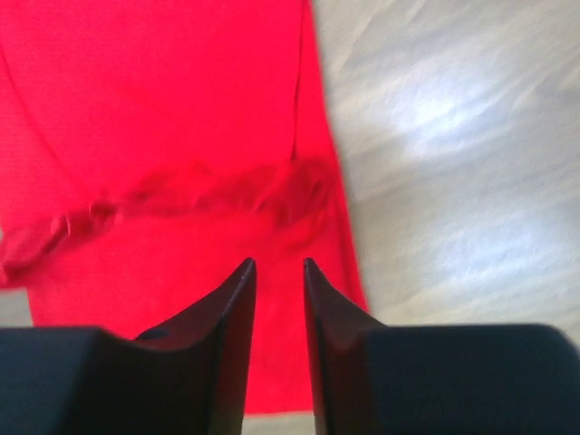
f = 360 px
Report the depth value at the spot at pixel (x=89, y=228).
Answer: Roughly 245 mm.
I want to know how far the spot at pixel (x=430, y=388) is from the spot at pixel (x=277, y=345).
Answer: They're about 216 mm apart.
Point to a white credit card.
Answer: I don't see a white credit card.
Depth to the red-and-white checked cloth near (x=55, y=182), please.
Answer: No red-and-white checked cloth in view, so I can't say.
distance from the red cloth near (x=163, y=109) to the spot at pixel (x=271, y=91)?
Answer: 70 mm
